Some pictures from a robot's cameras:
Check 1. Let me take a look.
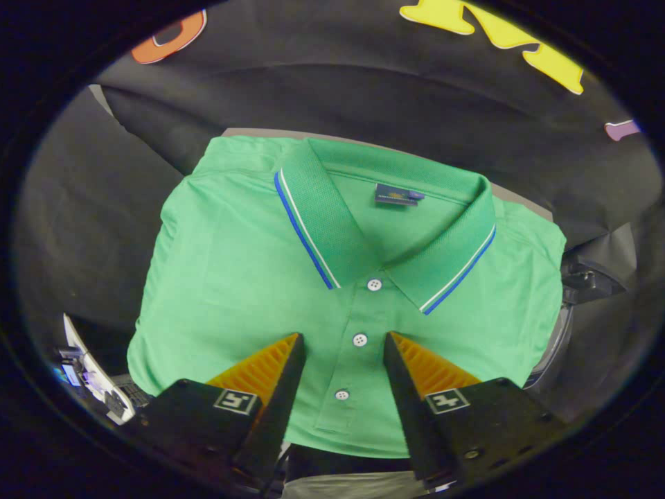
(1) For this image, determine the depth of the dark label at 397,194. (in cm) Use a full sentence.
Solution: The dark label at 397,194 appears at a camera distance of 14.0 cm.
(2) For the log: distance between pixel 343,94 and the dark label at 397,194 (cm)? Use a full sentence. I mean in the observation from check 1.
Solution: The real-world distance between pixel 343,94 and the dark label at 397,194 is approximately 48.3 cm.
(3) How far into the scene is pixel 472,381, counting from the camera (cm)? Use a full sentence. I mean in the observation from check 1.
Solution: Pixel 472,381 has a depth from the camera of 6.4 cm.
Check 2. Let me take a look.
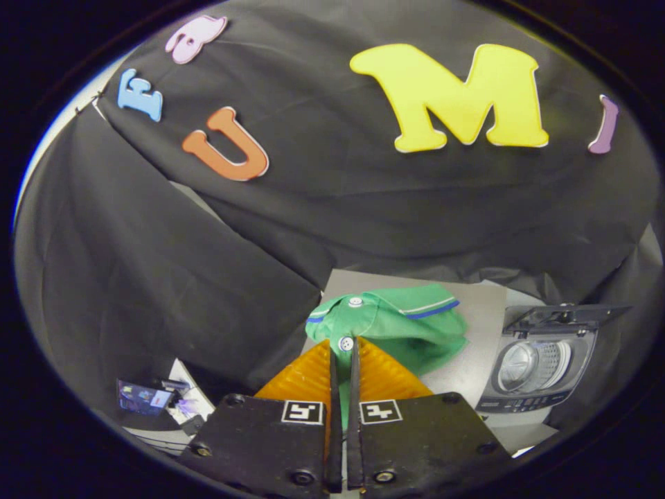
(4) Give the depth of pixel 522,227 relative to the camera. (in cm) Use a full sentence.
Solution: In this image, the depth of pixel 522,227 is roughly 61.7 cm.
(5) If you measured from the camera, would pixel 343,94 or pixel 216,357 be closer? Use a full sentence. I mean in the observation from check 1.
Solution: Of pixel 343,94 and pixel 216,357, the one in front from the camera's view is pixel 216,357.
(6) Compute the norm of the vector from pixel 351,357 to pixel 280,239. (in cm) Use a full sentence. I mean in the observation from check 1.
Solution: Going straight from pixel 351,357 to pixel 280,239 covers 9.9 cm.
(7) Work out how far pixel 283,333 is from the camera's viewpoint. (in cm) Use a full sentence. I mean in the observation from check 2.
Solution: Pixel 283,333 sits 136.9 cm from the camera.
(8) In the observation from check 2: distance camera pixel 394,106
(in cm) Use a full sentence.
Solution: Pixel 394,106 is at a depth of 35.3 cm.
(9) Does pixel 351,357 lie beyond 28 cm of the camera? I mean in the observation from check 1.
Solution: No
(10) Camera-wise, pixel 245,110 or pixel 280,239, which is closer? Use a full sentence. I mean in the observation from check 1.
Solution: Of the two, pixel 245,110 and pixel 280,239, the one nearest the camera is pixel 280,239.
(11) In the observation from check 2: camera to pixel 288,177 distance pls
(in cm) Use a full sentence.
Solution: The camera is separated from pixel 288,177 by 67.4 cm.
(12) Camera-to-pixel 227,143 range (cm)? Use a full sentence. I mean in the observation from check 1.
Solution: The camera depth at pixel 227,143 is 17.4 cm.
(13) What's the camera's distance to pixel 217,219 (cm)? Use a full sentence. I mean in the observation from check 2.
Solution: The camera sees pixel 217,219 at a depth of 90.2 cm.
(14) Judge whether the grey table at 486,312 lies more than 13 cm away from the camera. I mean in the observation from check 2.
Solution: Yes
